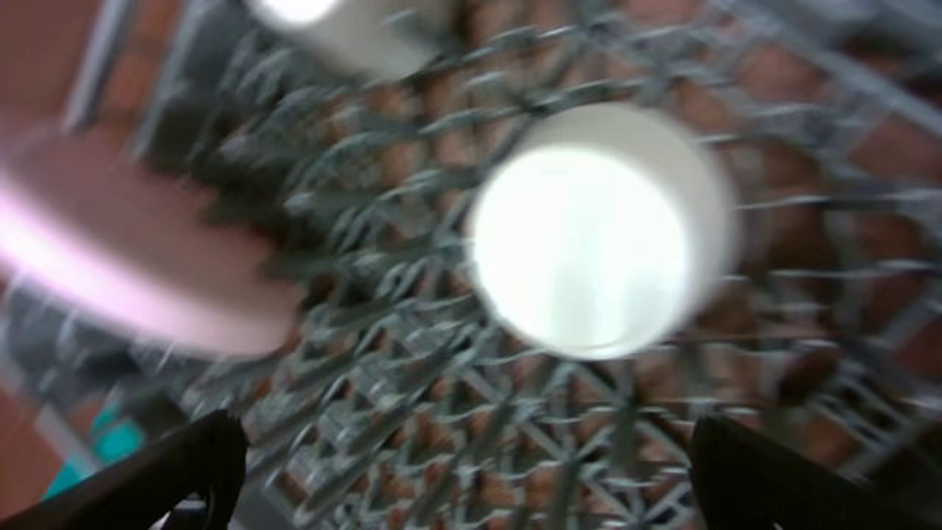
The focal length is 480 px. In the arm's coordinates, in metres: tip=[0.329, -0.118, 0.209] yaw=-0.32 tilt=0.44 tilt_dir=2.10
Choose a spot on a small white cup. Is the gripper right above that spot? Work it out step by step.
Small white cup: at (342, 28)
Where the gripper would land: (581, 277)
Gap right in the picture ≈ -0.105 m
Gap up in the picture ≈ 0.124 m
Picture right, in the arm's axes = (cos(yaw), sin(yaw)) = (cos(-0.32), sin(-0.32)) = (0.949, -0.315)
Picture up, in the arm's axes = (-sin(yaw), cos(yaw)) = (0.315, 0.949)
Move = gap right × picture right + gap up × picture up = -0.105 × (0.949, -0.315) + 0.124 × (0.315, 0.949) = (-0.061, 0.151) m
Goal = tip + move = (0.329, -0.118) + (-0.061, 0.151) = (0.268, 0.033) m
Distance to move = √((-0.061)² + 0.151²) = 0.163 m
Lined up (within 0.02 m)? 0.163 ≥ 0.02, so no
